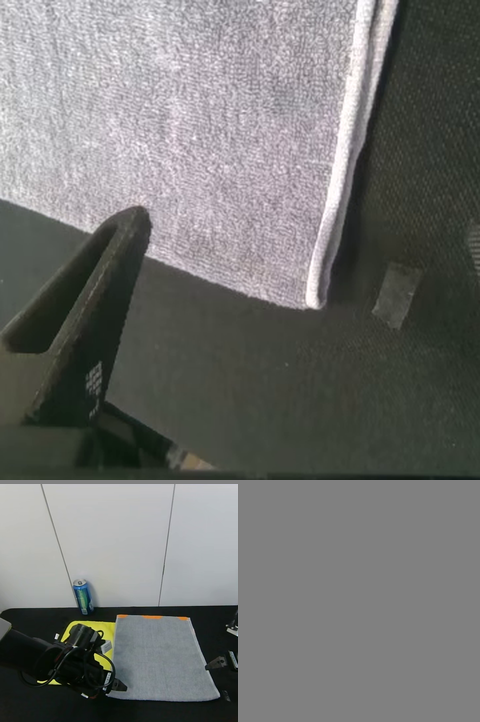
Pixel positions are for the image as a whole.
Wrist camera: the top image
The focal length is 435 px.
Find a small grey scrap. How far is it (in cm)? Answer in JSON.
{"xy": [396, 294], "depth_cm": 18.8}
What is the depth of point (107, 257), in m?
0.102
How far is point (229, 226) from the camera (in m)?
0.203
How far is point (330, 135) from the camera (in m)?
0.165
